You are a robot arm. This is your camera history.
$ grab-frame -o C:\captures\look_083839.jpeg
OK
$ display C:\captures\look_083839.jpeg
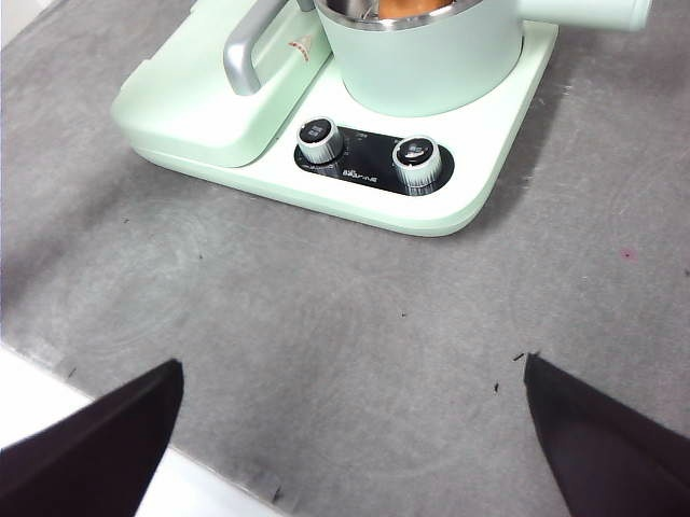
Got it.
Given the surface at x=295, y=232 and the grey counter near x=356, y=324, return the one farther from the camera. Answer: The surface at x=295, y=232
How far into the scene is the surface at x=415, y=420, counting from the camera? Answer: 32.3 centimeters
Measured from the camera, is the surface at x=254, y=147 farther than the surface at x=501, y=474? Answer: Yes
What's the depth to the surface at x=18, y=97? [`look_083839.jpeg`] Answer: 68.3 centimeters
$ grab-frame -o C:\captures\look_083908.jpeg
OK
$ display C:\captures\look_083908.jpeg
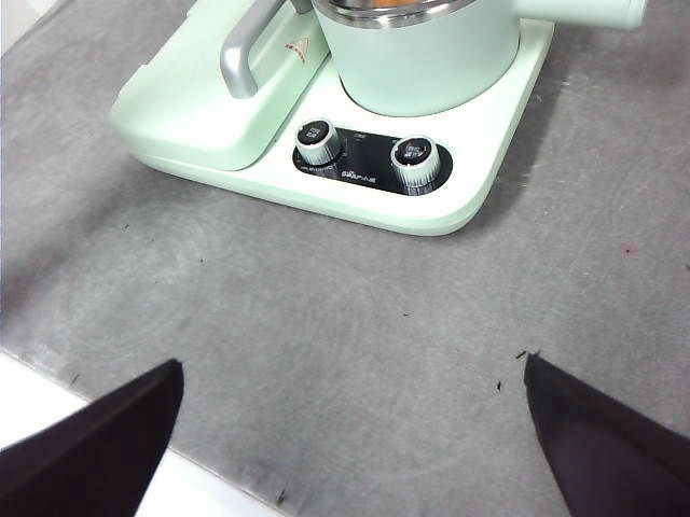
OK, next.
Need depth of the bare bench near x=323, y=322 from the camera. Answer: 37.8 centimeters
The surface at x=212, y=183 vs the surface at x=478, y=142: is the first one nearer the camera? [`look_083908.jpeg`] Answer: No
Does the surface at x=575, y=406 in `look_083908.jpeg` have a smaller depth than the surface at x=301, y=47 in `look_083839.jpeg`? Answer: Yes
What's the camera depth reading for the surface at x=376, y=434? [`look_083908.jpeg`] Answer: 32.5 centimeters
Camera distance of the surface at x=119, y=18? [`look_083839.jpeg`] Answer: 72.4 centimeters
